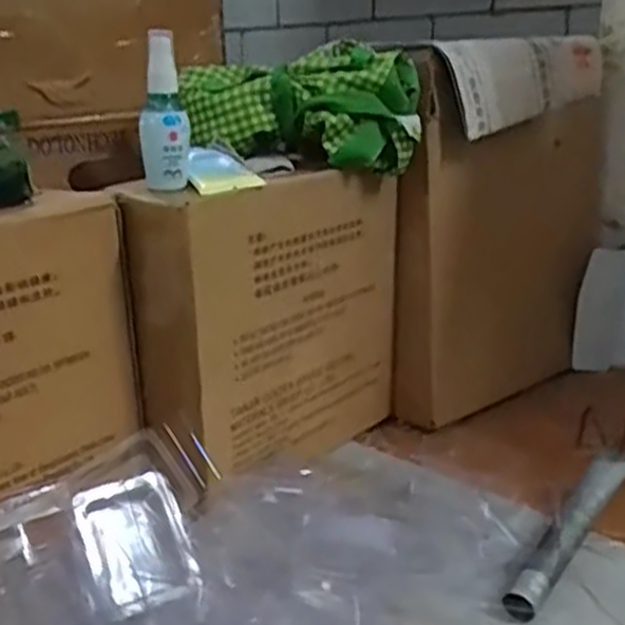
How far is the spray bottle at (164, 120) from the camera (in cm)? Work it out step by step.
Edge pixels: (164, 29), (164, 191)
Actual size ≈ 12.9 cm
Apparent size = 191 - 29 = 162 px
Focal length ≈ 830 px
Distance from the camera = focal length × actual size / apparent size = 830 × 12.9 / 162 = 66.1 cm
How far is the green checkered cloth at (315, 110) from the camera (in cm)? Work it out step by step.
Edge pixels: (179, 90), (420, 117)
Actual size ≈ 22.3 cm
Apparent size = √((420 - 179)² + (117 - 90)²) = 243 px
Distance from the camera = focal length × actual size / apparent size = 830 × 22.3 / 243 = 76.2 cm
